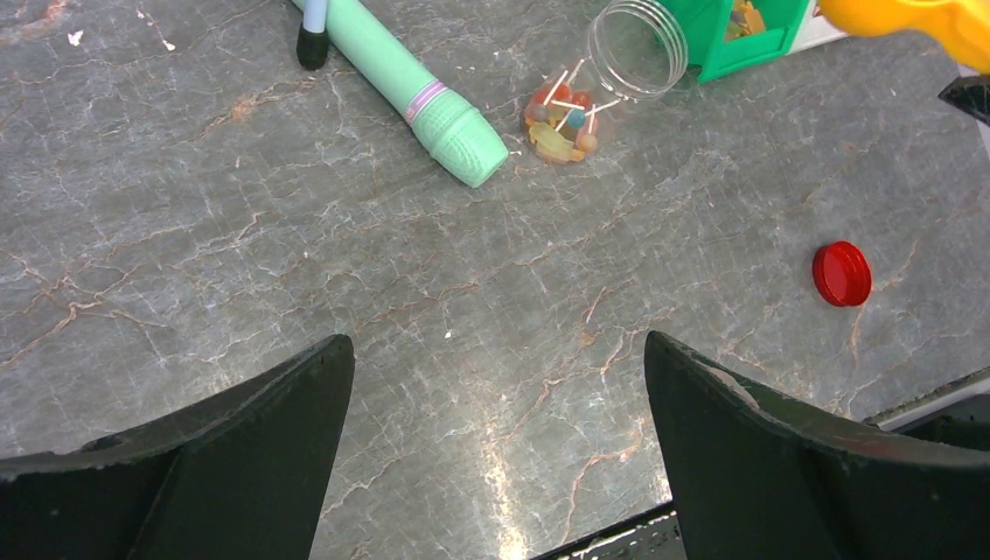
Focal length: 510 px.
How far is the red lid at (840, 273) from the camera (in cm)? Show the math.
Actual size ~ 6.3 cm
Edges: (831, 244), (852, 306)
Apparent size = sqrt((852 - 831)**2 + (306 - 244)**2) = 65 px
Distance = focal length * actual size / apparent size = 510 * 6.3 / 65 = 49.4 cm
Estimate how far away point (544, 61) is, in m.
0.415
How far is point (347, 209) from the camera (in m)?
0.338
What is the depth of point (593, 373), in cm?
38.0
